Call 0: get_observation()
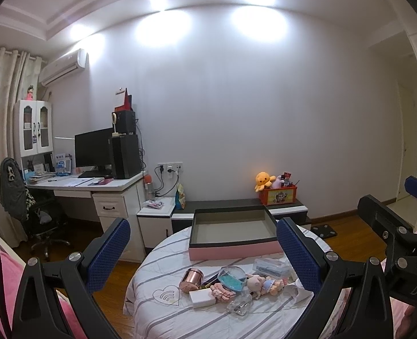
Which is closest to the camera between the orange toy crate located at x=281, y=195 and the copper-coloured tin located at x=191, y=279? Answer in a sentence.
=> Between the copper-coloured tin located at x=191, y=279 and the orange toy crate located at x=281, y=195, the nearer to the camera turns out to be the copper-coloured tin.
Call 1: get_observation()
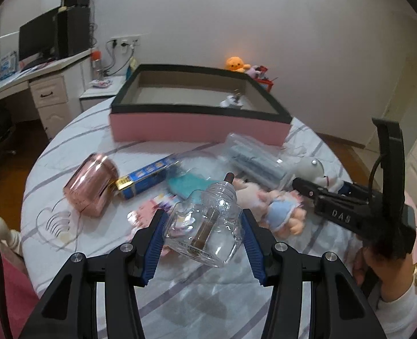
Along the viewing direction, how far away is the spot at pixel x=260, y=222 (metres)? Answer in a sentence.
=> The depth of the spot at pixel x=260, y=222 is 0.16m.
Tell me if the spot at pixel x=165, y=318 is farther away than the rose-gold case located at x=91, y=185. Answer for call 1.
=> Nope.
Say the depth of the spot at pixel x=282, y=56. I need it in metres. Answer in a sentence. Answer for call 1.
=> In camera coordinates, the spot at pixel x=282, y=56 has a depth of 1.19m.
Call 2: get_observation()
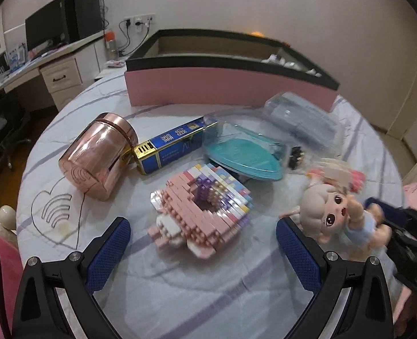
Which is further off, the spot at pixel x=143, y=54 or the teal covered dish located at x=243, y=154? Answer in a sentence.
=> When the spot at pixel x=143, y=54 and the teal covered dish located at x=243, y=154 are compared by camera distance, the farther is the spot at pixel x=143, y=54.
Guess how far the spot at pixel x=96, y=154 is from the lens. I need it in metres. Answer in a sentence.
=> The picture puts the spot at pixel x=96, y=154 at a depth of 0.09m.
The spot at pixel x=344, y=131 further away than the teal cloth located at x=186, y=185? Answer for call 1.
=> Yep.
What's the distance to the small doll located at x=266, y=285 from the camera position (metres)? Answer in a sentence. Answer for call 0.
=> The z-distance from the camera to the small doll located at x=266, y=285 is 0.30m.
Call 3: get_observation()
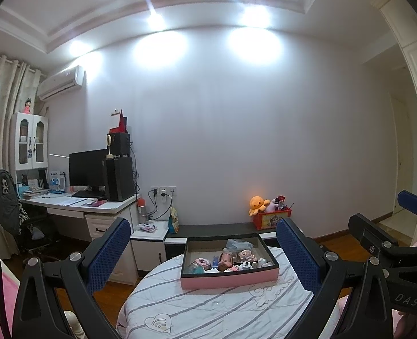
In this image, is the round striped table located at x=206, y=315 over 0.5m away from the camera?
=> Nope.
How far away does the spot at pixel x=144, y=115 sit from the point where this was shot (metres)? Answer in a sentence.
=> The spot at pixel x=144, y=115 is at a depth of 1.56m.
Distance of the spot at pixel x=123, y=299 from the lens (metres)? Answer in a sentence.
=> The spot at pixel x=123, y=299 has a depth from the camera of 0.96m.
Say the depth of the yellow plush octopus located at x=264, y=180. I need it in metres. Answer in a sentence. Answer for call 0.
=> The distance from the camera to the yellow plush octopus located at x=264, y=180 is 1.46m.
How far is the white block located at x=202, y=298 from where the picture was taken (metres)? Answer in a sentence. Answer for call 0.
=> The white block located at x=202, y=298 has a depth from the camera of 0.29m.
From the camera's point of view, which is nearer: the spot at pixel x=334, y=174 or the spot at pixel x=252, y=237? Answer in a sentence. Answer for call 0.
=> In the depth comparison of the spot at pixel x=334, y=174 and the spot at pixel x=252, y=237, the closer one is the spot at pixel x=252, y=237.
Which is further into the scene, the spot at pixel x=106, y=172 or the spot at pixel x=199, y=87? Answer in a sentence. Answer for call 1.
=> Between the spot at pixel x=106, y=172 and the spot at pixel x=199, y=87, the object deeper in the scene is the spot at pixel x=199, y=87.
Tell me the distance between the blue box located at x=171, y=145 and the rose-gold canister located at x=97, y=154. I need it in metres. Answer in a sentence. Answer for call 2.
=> The distance separating the blue box located at x=171, y=145 and the rose-gold canister located at x=97, y=154 is roughly 0.05m.
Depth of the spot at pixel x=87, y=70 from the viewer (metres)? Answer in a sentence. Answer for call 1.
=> Judging by eye, the spot at pixel x=87, y=70 is 0.87m from the camera.
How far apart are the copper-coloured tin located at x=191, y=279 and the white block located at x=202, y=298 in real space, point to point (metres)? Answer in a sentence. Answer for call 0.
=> The distance from the copper-coloured tin located at x=191, y=279 to the white block located at x=202, y=298 is 0.05m.
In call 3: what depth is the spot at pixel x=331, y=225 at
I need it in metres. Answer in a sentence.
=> The spot at pixel x=331, y=225 is at a depth of 1.65m.
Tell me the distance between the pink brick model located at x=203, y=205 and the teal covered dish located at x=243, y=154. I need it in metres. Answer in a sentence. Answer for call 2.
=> The vector from the pink brick model located at x=203, y=205 to the teal covered dish located at x=243, y=154 has a length of 0.05m.
